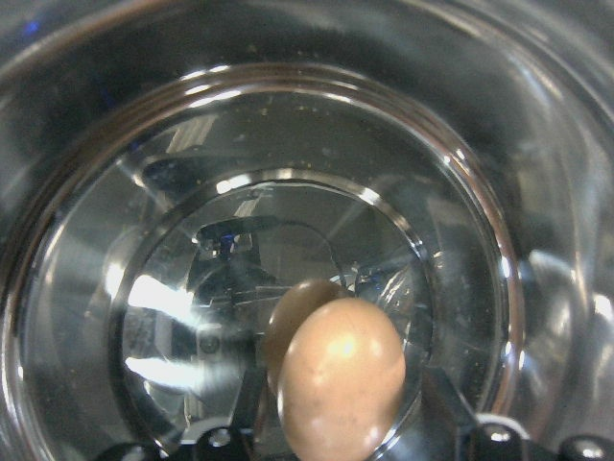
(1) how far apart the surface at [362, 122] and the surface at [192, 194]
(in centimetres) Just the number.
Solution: 7.1
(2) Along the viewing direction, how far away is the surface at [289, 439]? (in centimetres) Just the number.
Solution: 14.1
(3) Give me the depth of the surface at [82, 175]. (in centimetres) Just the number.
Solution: 15.7
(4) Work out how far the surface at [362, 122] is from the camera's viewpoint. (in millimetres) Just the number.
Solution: 173
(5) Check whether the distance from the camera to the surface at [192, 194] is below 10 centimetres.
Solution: No
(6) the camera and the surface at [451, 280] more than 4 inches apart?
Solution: Yes
